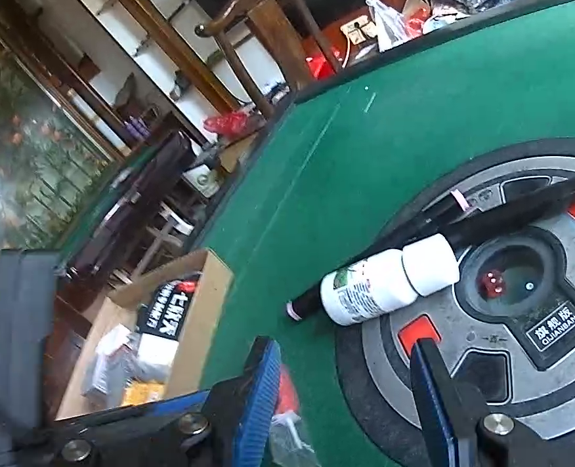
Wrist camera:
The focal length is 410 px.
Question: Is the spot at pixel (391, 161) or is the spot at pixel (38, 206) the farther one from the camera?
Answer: the spot at pixel (38, 206)

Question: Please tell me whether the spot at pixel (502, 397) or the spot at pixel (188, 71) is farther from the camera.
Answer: the spot at pixel (188, 71)

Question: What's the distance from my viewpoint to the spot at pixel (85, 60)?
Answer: 3.20 m

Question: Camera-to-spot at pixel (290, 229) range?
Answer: 0.40 m

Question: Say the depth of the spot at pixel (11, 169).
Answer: 2.64 m

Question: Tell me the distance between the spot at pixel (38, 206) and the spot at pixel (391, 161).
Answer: 3.19 m

